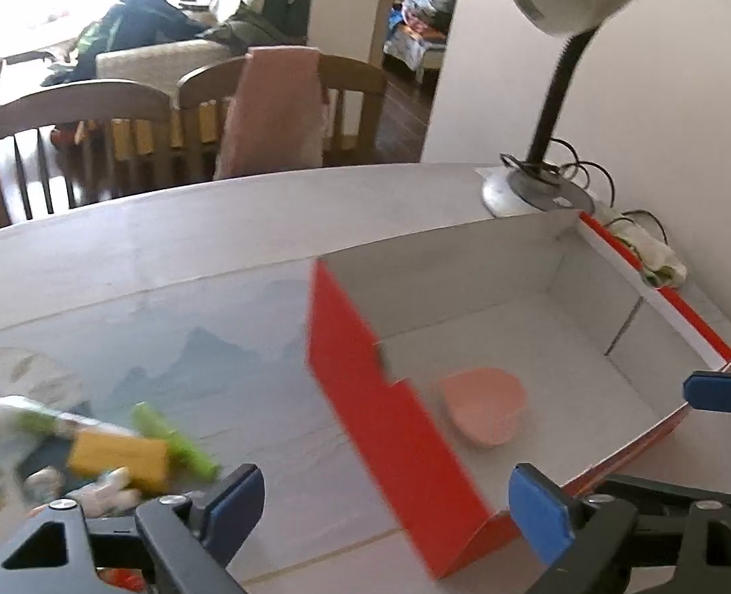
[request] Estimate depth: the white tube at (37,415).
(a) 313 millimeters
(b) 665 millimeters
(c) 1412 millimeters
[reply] a
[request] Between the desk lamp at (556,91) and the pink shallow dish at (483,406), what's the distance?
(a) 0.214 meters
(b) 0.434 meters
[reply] b
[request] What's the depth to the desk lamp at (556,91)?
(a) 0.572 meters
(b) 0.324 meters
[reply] a
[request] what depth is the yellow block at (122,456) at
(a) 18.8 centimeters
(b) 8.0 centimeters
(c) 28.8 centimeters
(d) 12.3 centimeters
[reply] c
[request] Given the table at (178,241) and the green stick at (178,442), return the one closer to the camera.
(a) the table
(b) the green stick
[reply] b
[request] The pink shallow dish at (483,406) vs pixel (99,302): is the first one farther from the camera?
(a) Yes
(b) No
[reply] b
